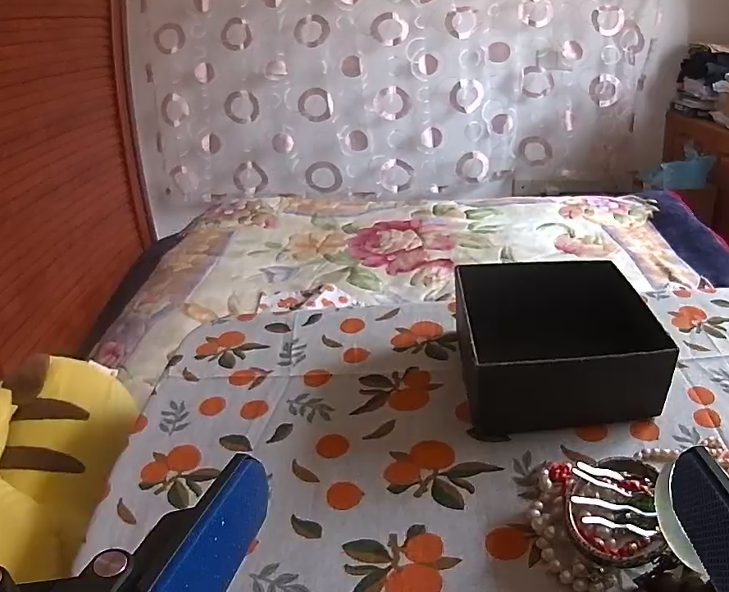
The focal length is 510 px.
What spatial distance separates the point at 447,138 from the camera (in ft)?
6.859

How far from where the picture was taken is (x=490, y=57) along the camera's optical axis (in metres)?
1.913

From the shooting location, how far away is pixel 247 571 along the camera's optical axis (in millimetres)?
230

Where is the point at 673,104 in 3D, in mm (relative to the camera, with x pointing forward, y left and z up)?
(1921, -1400, 932)

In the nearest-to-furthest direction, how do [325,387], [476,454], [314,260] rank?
[476,454]
[325,387]
[314,260]

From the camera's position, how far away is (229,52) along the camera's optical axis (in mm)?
1929

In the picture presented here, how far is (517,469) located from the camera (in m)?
0.270

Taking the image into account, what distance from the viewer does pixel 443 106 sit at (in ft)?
6.654

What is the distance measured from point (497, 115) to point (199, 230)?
1367 millimetres

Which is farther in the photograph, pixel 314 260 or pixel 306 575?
pixel 314 260

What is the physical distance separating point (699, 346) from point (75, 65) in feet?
3.990

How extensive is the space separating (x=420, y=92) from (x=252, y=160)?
0.781m

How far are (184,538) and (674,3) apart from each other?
2.544 meters

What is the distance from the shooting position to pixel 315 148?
2122mm

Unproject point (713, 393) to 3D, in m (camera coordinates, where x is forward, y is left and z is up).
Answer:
(0.292, -0.245, -0.070)

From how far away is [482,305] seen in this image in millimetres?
378

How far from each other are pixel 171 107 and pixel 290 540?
219.5 cm

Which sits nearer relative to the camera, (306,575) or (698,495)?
(698,495)

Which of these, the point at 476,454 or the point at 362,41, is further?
the point at 362,41

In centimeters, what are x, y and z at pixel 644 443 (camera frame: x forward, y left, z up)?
(26.7, -17.0, -9.2)

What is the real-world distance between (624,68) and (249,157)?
66.99 inches

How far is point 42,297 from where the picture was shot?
0.833 meters

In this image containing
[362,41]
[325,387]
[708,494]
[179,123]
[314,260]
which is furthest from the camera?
[179,123]
